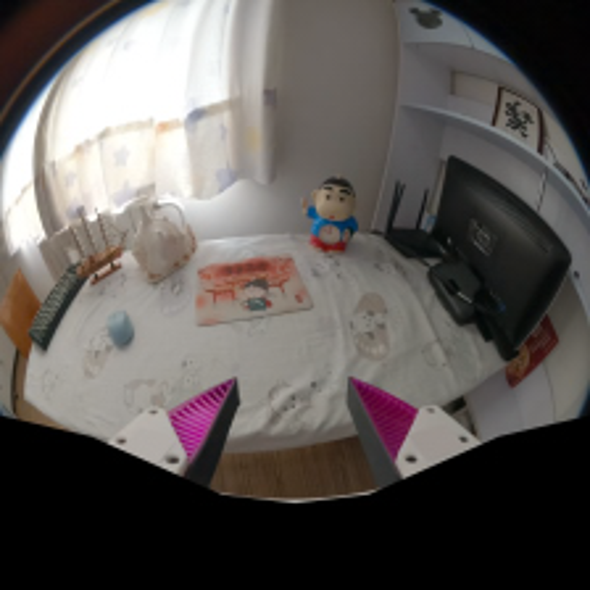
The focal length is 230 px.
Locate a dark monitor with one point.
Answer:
(501, 243)

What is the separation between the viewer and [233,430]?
0.318m

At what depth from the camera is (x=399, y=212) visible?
0.929 metres

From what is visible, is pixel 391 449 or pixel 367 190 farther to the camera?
pixel 367 190

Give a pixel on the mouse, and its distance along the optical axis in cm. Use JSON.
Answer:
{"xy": [119, 333], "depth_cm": 38.1}

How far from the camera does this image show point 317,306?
0.525 metres

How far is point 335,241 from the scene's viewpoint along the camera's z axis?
0.642 metres

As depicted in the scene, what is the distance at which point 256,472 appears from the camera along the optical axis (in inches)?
32.46

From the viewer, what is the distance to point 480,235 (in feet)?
1.413

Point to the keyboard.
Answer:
(56,309)

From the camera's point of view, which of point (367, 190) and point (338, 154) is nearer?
point (338, 154)

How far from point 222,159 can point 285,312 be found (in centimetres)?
52.9

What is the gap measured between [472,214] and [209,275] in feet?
2.374

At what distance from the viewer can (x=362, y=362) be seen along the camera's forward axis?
432mm

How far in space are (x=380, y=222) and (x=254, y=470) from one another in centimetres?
129.7

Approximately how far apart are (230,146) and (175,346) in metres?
0.646

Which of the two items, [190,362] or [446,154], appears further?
[446,154]

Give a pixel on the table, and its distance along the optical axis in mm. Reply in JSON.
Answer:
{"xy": [317, 330], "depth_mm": 479}

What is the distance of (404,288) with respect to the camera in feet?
1.955

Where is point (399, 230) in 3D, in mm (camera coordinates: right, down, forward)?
(382, -235, 767)

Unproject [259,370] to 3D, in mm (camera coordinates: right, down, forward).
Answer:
(-66, 140, 405)
